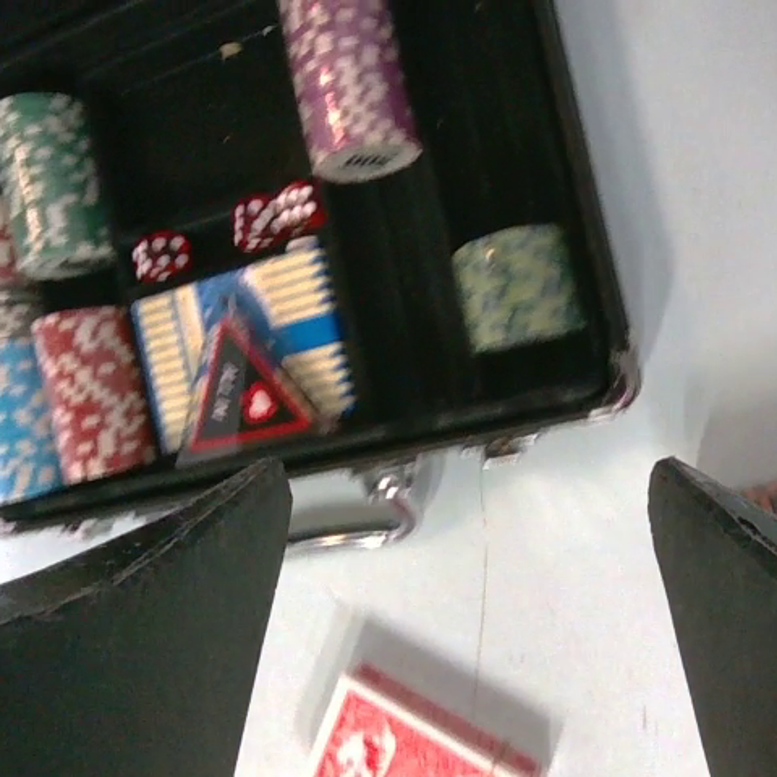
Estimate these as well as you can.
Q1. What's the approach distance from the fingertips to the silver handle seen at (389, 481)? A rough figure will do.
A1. 0.06 metres from the fingertips.

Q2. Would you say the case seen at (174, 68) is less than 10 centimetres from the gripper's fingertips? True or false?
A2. false

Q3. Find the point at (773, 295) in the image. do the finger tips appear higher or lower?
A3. The finger tips are lower in the image.

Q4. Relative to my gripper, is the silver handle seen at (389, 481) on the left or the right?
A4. Left, judging by the image.

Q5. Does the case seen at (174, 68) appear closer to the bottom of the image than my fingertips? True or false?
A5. False.

